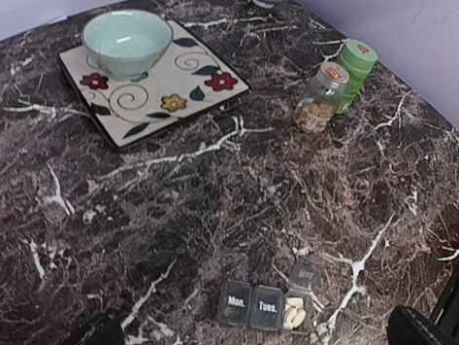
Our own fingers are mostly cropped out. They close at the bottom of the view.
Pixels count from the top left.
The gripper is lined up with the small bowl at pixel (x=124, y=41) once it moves 17 cm to the left and 6 cm up.
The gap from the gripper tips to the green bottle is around 40 cm.
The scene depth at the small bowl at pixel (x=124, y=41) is 42 cm.
